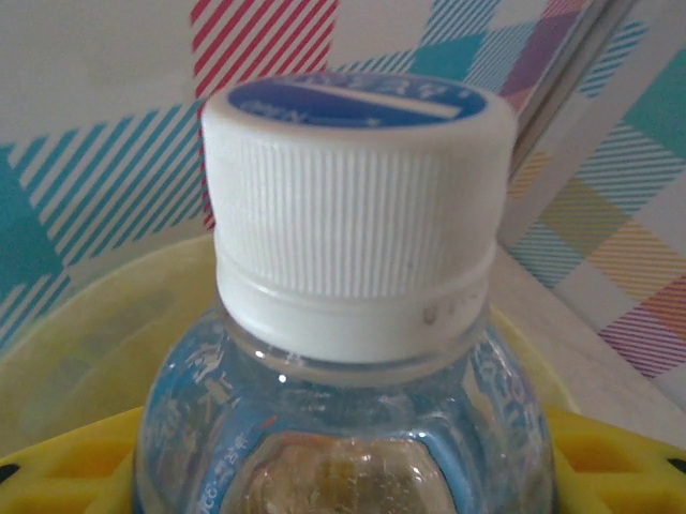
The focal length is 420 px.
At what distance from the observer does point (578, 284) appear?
612 millimetres

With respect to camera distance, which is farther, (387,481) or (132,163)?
(132,163)

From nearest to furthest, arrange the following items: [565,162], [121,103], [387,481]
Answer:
[387,481] → [121,103] → [565,162]

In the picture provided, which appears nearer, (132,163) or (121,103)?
(121,103)

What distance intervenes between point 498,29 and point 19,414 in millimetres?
412

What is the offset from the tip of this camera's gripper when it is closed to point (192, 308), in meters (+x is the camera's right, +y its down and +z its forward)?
(-0.083, -0.007, 0.146)

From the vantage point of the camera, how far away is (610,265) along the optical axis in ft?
1.855

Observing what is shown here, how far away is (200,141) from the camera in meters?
0.231

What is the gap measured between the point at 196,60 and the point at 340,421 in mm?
187

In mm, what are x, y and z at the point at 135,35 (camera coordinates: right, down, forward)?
(-81, -90, 169)

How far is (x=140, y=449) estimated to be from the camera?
67mm

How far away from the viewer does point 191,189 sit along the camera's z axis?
25.3 centimetres

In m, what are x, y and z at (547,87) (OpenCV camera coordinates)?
(0.255, -0.208, 0.505)

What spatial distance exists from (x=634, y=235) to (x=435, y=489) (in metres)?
0.595

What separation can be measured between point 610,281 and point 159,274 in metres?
0.594

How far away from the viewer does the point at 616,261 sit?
1.829ft

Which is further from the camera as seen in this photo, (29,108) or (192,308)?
(192,308)

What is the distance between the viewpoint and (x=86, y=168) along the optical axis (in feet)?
0.647

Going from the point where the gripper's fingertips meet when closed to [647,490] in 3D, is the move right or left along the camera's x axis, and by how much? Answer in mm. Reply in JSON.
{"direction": "right", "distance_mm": 42}

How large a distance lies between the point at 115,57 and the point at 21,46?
3.2 centimetres

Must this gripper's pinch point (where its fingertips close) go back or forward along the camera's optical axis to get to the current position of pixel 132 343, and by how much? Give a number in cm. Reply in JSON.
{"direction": "forward", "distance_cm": 12.2}

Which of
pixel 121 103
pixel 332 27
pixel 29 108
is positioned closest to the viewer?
pixel 29 108

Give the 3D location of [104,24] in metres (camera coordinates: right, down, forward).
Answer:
(-0.088, -0.089, 0.158)

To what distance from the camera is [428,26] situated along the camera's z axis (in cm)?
28.8

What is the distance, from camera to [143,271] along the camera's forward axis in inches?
7.62

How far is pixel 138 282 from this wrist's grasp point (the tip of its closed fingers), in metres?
0.141
